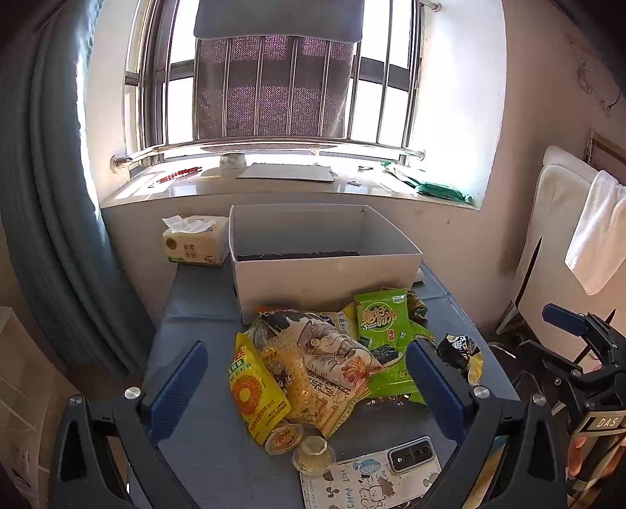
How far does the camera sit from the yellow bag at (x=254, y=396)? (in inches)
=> 8.9 in
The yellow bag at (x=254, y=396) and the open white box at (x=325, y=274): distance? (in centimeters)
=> 18.5 cm
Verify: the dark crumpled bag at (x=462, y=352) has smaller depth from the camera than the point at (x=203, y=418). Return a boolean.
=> false
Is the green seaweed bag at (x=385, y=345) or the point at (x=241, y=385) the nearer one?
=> the point at (x=241, y=385)
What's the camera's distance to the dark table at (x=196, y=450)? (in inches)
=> 7.7 in
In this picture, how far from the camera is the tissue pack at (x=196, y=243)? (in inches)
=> 17.4 in
